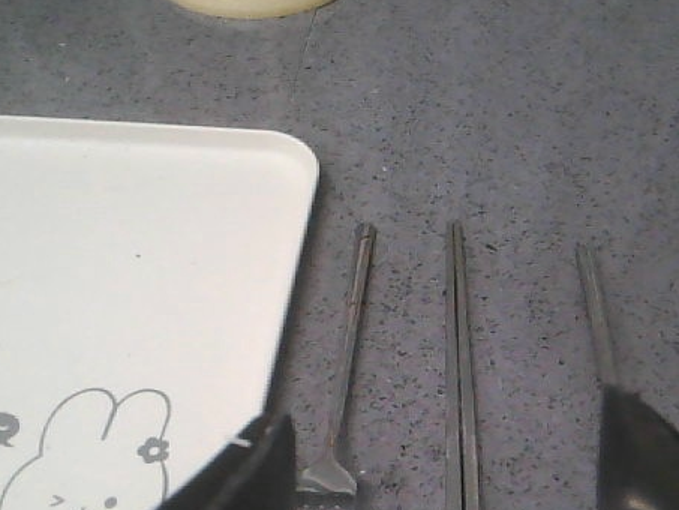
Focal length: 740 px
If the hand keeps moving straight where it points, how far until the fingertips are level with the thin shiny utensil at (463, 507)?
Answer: 131 millimetres
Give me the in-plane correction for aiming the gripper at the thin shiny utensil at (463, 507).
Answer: Right by 6 millimetres, down by 114 millimetres
